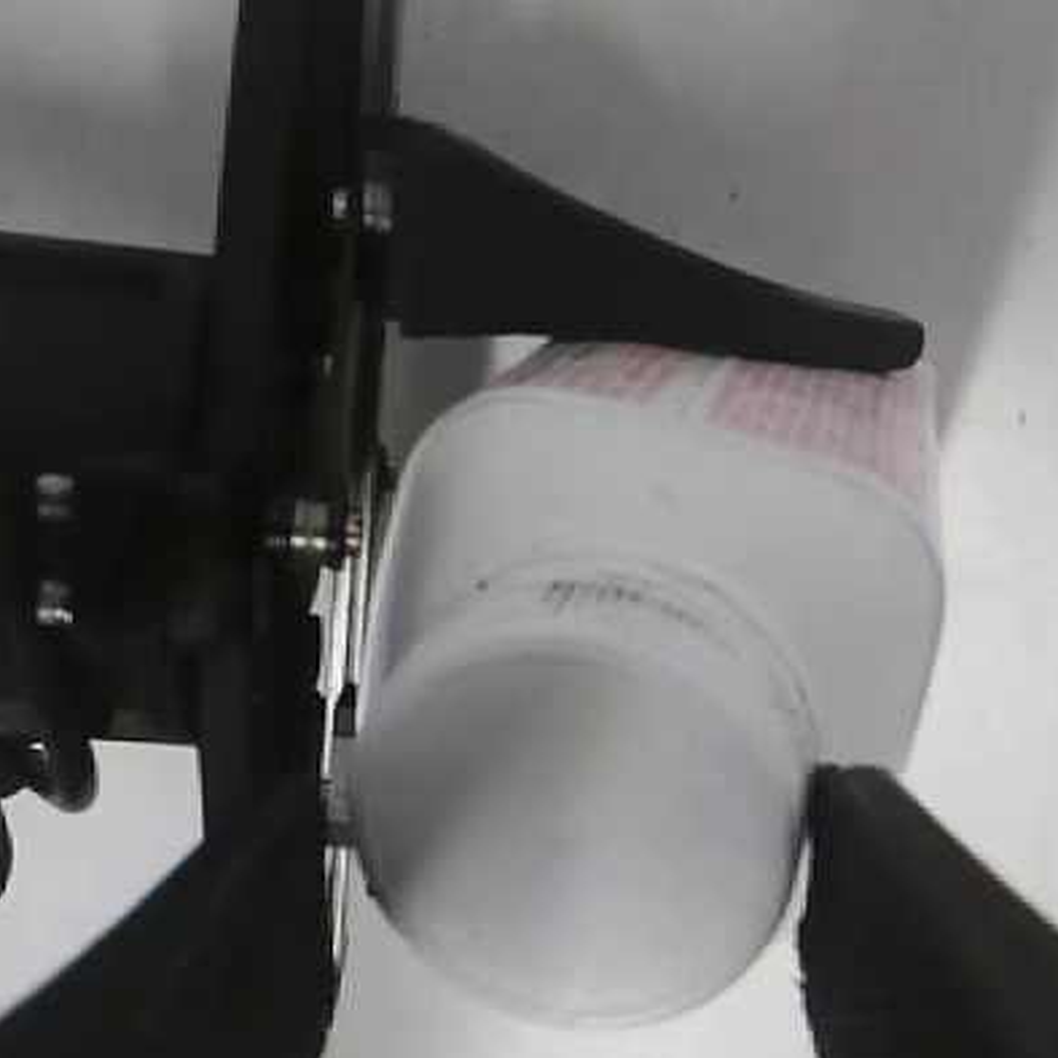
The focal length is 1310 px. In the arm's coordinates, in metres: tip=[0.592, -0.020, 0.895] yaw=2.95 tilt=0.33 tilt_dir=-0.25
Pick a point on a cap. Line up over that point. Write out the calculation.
Cap: pixel (575, 836)
Spot straight below the gripper: (568, 870)
Gap right in the image ≈ 0.003 m
Gap up in the image ≈ 0.010 m
Image right, in the arm's axes = (cos(yaw), sin(yaw)) = (cos(2.95), sin(2.95)) = (-0.982, 0.190)
Image up, in the arm's axes = (-sin(yaw), cos(yaw)) = (-0.190, -0.982)
Move = gap right × image right + gap up × image up = 0.003 × (-0.982, 0.190) + 0.010 × (-0.190, -0.982) = (-0.005, -0.009) m
Goal = tip + move = (0.592, -0.020) + (-0.005, -0.009) = (0.587, -0.029) m
Distance to move = √((-0.005)² + (-0.009)²) = 0.010 m
Lined up before the move (within 0.02 m)? 0.010 < 0.02, so yes
